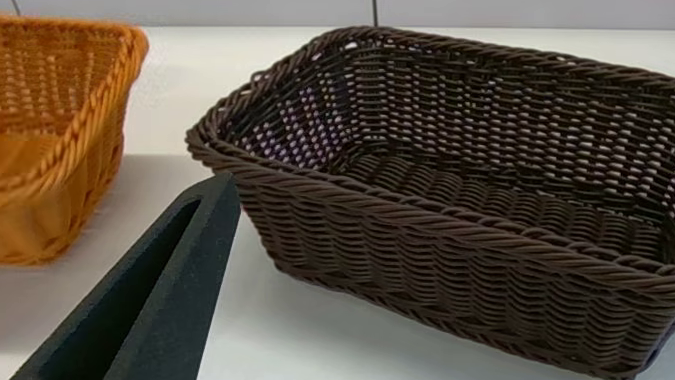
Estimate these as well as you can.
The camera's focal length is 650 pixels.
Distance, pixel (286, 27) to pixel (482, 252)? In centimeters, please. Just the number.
45.6
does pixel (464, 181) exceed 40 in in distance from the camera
No
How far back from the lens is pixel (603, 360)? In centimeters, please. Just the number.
27.4
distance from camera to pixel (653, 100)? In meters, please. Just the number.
0.348
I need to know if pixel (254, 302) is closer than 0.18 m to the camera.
No
